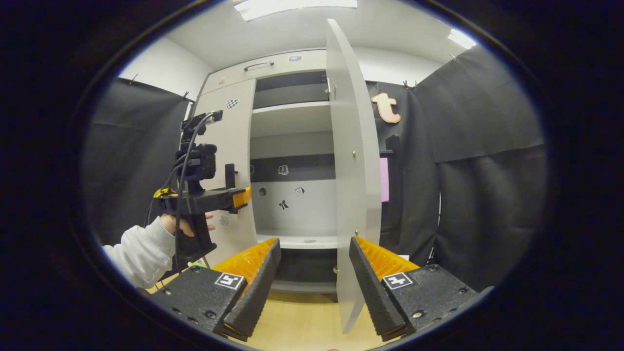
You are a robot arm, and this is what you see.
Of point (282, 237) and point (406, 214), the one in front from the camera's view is point (282, 237).
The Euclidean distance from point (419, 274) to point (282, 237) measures 53.4 cm.
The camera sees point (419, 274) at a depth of 6.0 cm.
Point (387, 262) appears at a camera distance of 9.1 cm.
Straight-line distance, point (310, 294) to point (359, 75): 79.8 cm.
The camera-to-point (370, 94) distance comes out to 92.1 cm.
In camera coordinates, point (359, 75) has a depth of 12.7 cm.
